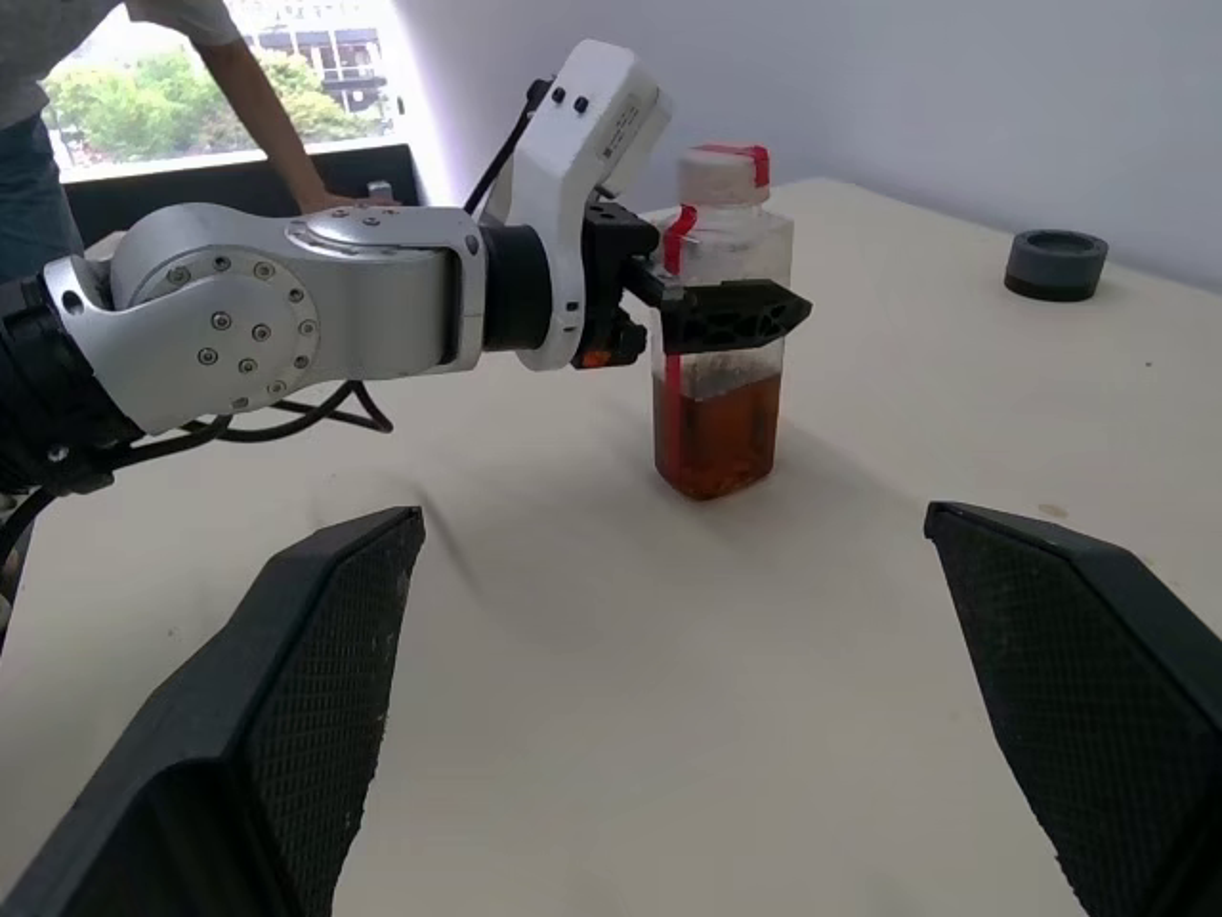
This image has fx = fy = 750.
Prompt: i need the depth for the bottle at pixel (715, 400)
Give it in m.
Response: 0.338 metres

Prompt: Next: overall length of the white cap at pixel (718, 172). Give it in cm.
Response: 3.6 centimetres

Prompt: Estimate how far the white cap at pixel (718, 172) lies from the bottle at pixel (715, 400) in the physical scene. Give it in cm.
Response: 9.7 centimetres

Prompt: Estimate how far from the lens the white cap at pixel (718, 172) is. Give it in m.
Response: 0.289 metres

